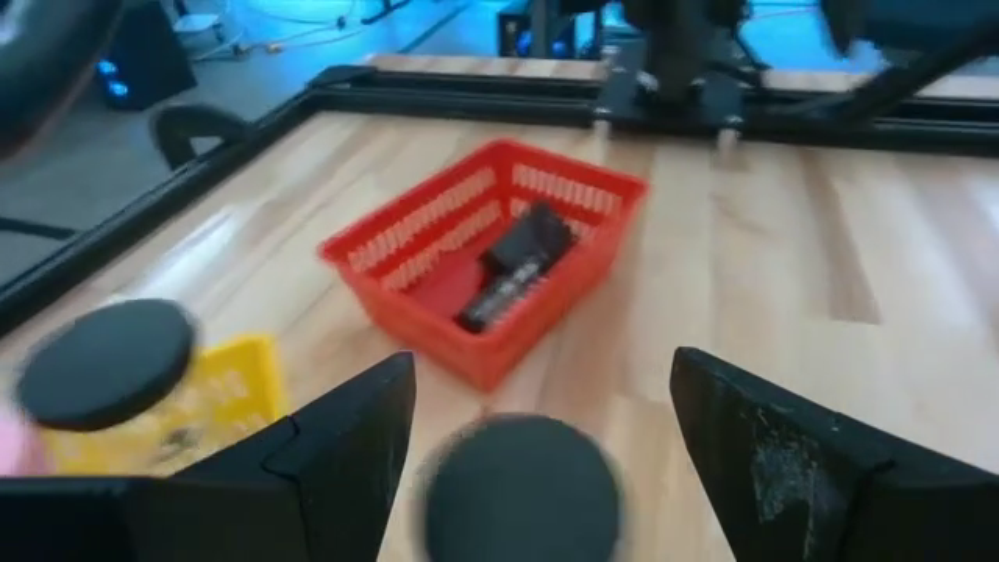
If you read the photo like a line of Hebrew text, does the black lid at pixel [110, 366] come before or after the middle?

after

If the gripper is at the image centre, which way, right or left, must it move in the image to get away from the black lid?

right

